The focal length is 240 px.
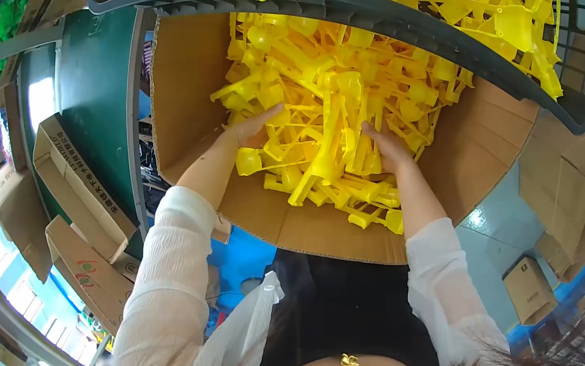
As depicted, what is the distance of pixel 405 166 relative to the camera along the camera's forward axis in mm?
388

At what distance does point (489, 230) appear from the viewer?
1.082m

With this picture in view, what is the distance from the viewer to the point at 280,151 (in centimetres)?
44.5

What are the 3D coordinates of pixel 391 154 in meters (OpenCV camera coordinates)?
(0.177, -0.052, 0.405)

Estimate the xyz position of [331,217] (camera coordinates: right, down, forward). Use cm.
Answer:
(7.9, 6.9, 48.2)

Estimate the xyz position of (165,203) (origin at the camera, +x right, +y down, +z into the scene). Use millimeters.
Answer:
(-167, 24, 286)

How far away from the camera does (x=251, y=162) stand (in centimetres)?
44.8

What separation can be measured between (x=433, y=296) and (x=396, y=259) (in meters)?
0.188

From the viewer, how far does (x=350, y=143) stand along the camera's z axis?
36.7cm

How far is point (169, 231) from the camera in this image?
0.843 ft

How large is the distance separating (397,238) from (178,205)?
402mm

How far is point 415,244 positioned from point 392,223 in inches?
6.11

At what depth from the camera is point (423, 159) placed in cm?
54.0

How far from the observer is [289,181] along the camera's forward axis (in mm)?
503

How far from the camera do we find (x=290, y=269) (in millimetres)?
463
